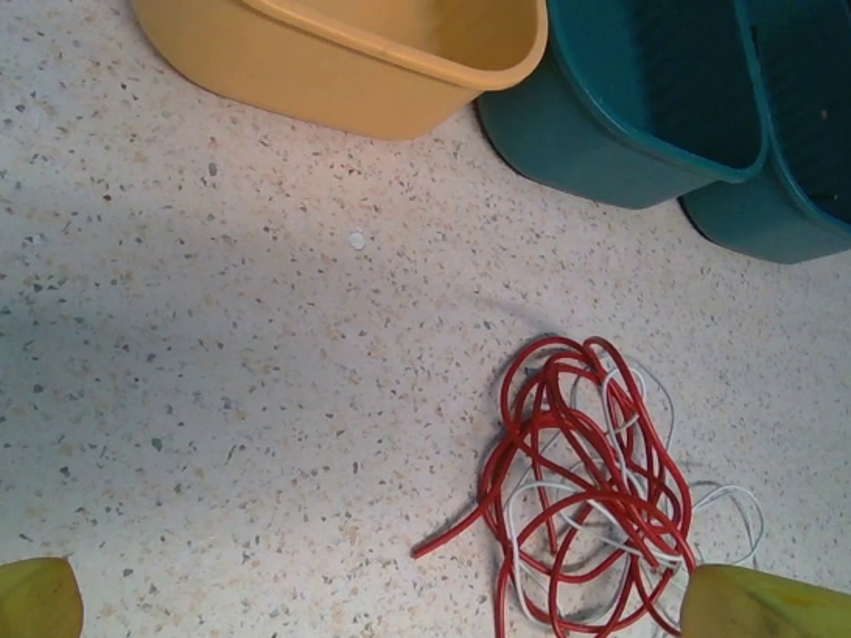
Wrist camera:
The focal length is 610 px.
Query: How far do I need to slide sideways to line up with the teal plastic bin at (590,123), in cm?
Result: 9.0 to the right
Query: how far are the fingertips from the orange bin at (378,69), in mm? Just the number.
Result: 181
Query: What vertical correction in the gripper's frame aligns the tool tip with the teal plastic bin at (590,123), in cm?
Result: 5.0 up
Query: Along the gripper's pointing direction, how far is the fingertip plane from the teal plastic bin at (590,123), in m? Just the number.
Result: 0.215
